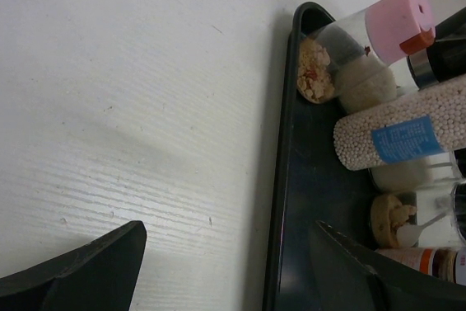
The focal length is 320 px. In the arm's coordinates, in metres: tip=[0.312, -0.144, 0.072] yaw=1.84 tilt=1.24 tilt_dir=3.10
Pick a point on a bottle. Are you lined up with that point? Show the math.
Bottle: at (357, 45)
Where the gripper would land if lowered straight down: (162, 238)
Offset right in the picture ≈ 0.125 m
Offset up in the picture ≈ 0.155 m
Picture right, in the arm's axes = (cos(yaw), sin(yaw)) = (cos(1.84), sin(1.84)) = (-0.266, 0.964)
Picture up, in the arm's axes = (-sin(yaw), cos(yaw)) = (-0.964, -0.266)
Move = offset right · picture right + offset up · picture up = 0.125 · (-0.266, 0.964) + 0.155 · (-0.964, -0.266) = (-0.183, 0.079) m
New position = tip + move = (0.312, -0.144) + (-0.183, 0.079) = (0.129, -0.065) m
Distance to move = √((-0.183)² + 0.079²) = 0.199 m
Lined up (within 0.02 m)? 0.199 ≥ 0.02, so no
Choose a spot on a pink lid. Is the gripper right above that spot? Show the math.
Pink lid: at (399, 22)
Where the gripper would land if lowered straight down: (162, 238)
Offset right in the picture ≈ 0.122 m
Offset up in the picture ≈ 0.153 m
Picture right, in the arm's axes = (cos(yaw), sin(yaw)) = (cos(1.84), sin(1.84)) = (-0.266, 0.964)
Picture up, in the arm's axes = (-sin(yaw), cos(yaw)) = (-0.964, -0.266)
Move = offset right · picture right + offset up · picture up = 0.122 · (-0.266, 0.964) + 0.153 · (-0.964, -0.266) = (-0.180, 0.077) m
New position = tip + move = (0.312, -0.144) + (-0.180, 0.077) = (0.132, -0.067) m
Distance to move = √((-0.180)² + 0.077²) = 0.196 m
Lined up (within 0.02 m)? 0.196 ≥ 0.02, so no
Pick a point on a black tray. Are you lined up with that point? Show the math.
Black tray: at (315, 188)
Where the gripper would land if lowered straight down: (162, 238)
Offset right in the picture ≈ 0.152 m
Offset up in the picture ≈ 0.056 m
Picture right, in the arm's axes = (cos(yaw), sin(yaw)) = (cos(1.84), sin(1.84)) = (-0.266, 0.964)
Picture up, in the arm's axes = (-sin(yaw), cos(yaw)) = (-0.964, -0.266)
Move = offset right · picture right + offset up · picture up = 0.152 · (-0.266, 0.964) + 0.056 · (-0.964, -0.266) = (-0.094, 0.132) m
New position = tip + move = (0.312, -0.144) + (-0.094, 0.132) = (0.218, -0.012) m
Distance to move = √((-0.094)² + 0.132²) = 0.162 m
Lined up (within 0.02 m)? 0.162 ≥ 0.02, so no
